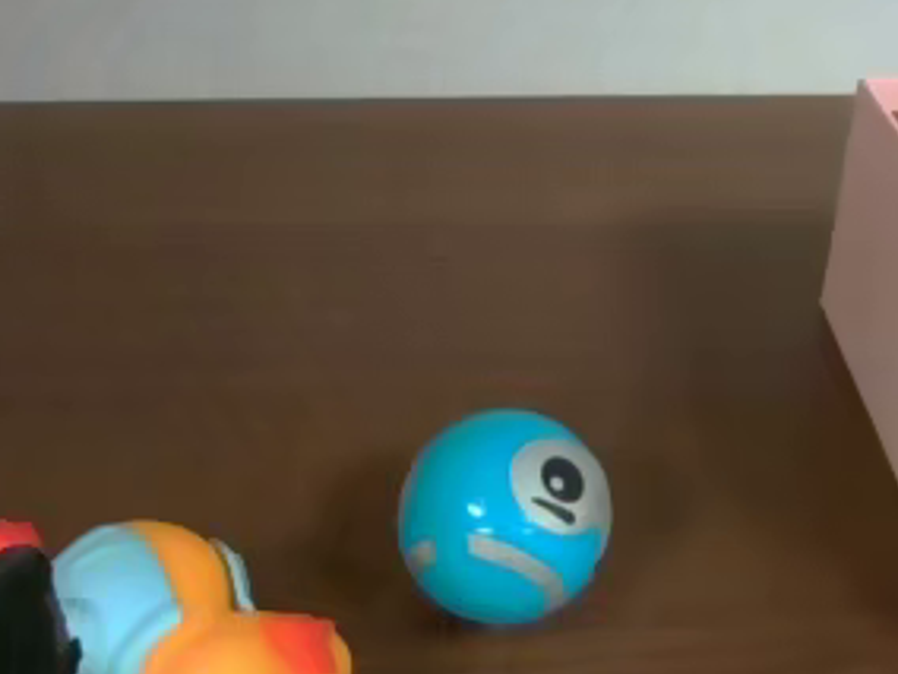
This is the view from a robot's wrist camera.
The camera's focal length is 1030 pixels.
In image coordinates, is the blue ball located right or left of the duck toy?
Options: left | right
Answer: right
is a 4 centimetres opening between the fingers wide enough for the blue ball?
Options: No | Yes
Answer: No
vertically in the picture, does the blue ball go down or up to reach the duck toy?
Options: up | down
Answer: down
